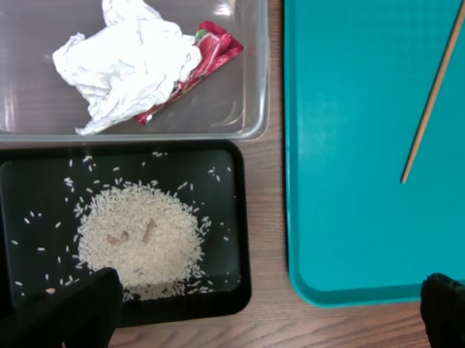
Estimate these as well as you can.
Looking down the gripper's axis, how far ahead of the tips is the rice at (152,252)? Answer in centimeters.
The axial distance from the jaws to the rice at (152,252) is 20.8 centimeters.
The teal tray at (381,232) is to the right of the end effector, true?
Yes.
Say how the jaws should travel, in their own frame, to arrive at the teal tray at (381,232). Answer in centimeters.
In the end effector's frame, the offset from the fingertips to the teal tray at (381,232) is 13.4 centimeters to the right, 16.3 centimeters down and 24.8 centimeters forward.
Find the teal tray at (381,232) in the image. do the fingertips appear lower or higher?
In the image, the fingertips appear lower than the teal tray at (381,232).
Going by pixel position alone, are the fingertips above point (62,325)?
Yes.
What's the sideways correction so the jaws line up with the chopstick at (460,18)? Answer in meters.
The off-center distance of the chopstick at (460,18) from the gripper centerline is 0.231 meters to the right.
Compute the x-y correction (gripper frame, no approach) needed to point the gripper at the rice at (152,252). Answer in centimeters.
In the gripper's own frame, pointing the fingers straight at the rice at (152,252) calls for a shift of 13.6 centimeters to the left and 16.2 centimeters down.
